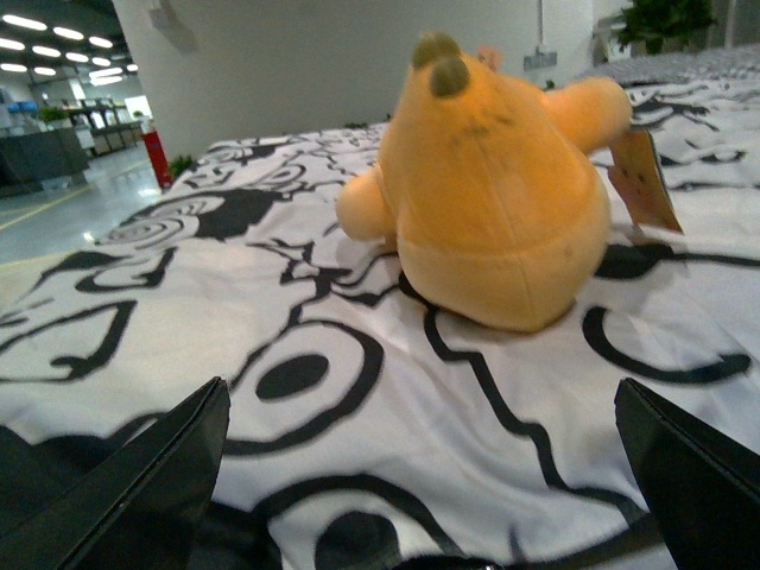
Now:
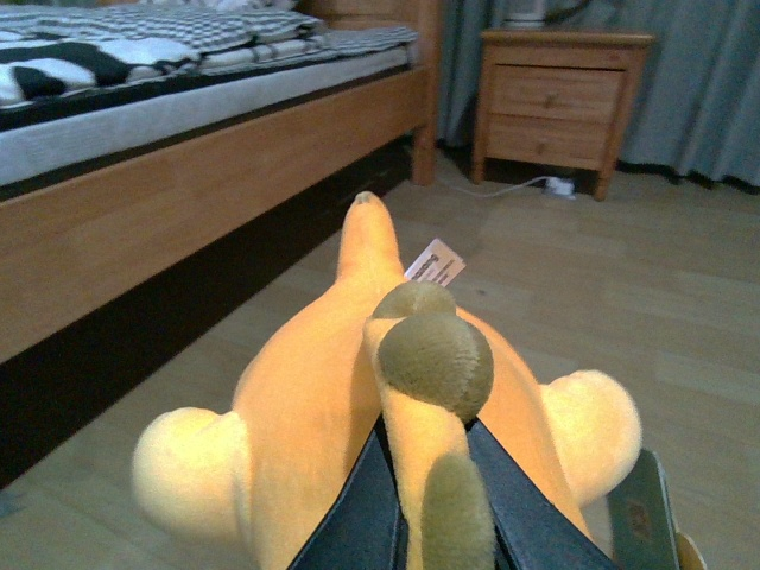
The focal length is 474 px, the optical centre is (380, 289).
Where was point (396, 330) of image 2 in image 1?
moved
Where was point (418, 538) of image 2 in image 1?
moved
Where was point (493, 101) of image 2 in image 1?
hidden
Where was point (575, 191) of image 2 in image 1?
hidden
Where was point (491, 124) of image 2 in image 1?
hidden
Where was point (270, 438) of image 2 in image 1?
moved
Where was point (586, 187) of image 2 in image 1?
hidden
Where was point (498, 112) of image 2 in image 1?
hidden
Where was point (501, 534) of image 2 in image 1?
on the gripper
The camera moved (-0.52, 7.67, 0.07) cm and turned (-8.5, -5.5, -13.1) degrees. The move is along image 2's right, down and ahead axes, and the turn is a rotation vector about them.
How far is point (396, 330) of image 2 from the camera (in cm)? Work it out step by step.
In image 1: it moved, so can't triangulate
Depth ~ 8.1 cm
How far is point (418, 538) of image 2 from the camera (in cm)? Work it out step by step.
In image 1: it moved, so can't triangulate
Depth ~ 6.4 cm
